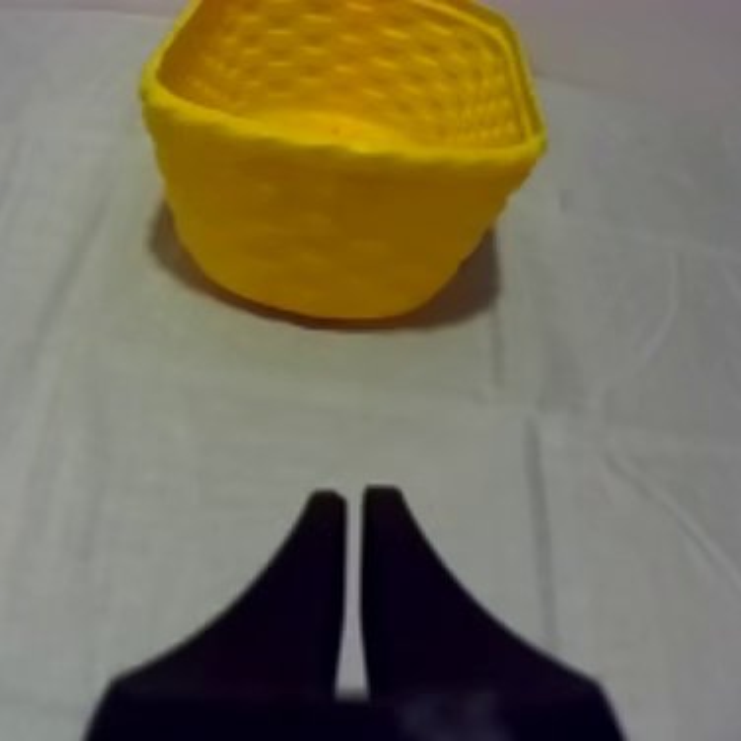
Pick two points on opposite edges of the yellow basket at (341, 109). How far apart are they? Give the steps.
Physical size ≈ 16.0 cm
Opposite edges: (158, 159), (537, 159)
Apparent size = 537 − 158 = 379 px
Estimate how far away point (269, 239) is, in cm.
32.0
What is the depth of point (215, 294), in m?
0.365
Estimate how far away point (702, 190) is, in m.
0.540
